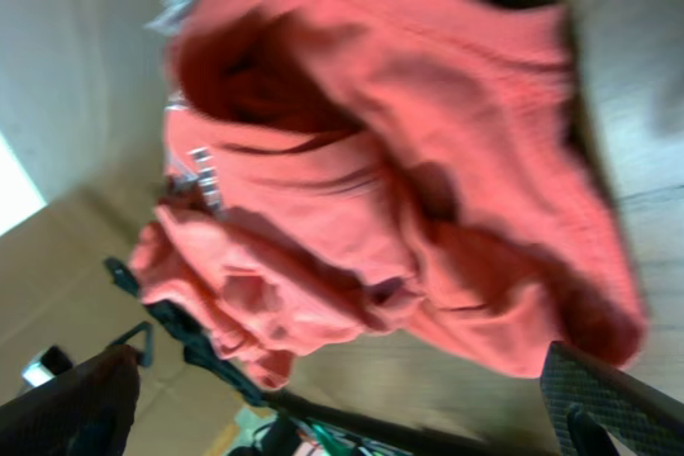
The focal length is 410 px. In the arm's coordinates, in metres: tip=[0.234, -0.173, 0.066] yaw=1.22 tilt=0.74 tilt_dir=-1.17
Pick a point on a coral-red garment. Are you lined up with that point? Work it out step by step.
Coral-red garment: pixel (414, 217)
Going straight down, the gripper lands at: (471, 176)
Error right in the picture ≈ -0.012 m
Error up in the picture ≈ -0.017 m
Picture right, in the arm's axes = (cos(yaw), sin(yaw)) = (cos(1.22), sin(1.22)) = (0.344, 0.939)
Picture up, in the arm's axes = (-sin(yaw), cos(yaw)) = (-0.939, 0.344)
Move = error right · picture right + error up · picture up = -0.012 · (0.344, 0.939) + (-0.017) · (-0.939, 0.344) = (0.012, -0.017) m
Target = tip + move = (0.234, -0.173) + (0.012, -0.017) = (0.246, -0.190) m
Length of the move = √(0.012² + (-0.017)²) = 0.021 m
Lined up (within 0.02 m)? 0.021 ≥ 0.02, so no
